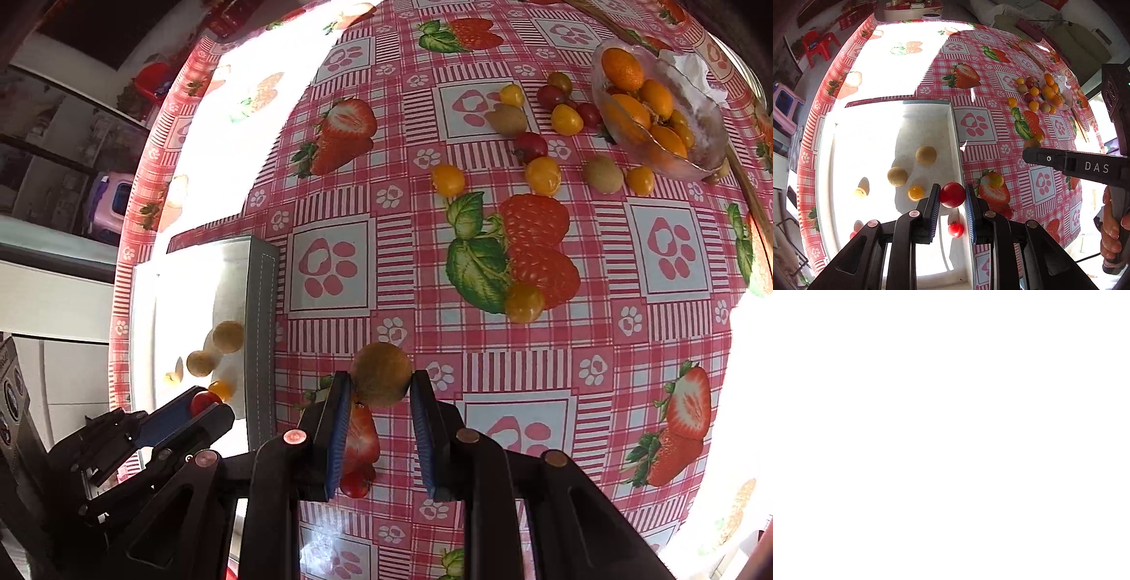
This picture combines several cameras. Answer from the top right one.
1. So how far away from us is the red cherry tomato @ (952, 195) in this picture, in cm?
The red cherry tomato @ (952, 195) has a depth from the camera of 11.4 cm.
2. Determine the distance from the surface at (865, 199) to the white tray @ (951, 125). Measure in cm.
Measured in 3D, the distance from the surface at (865, 199) to the white tray @ (951, 125) is 16.2 cm.
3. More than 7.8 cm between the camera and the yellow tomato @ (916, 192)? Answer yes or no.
yes
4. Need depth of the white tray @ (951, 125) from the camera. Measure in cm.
The distance between the lens and the white tray @ (951, 125) is 19.1 cm.
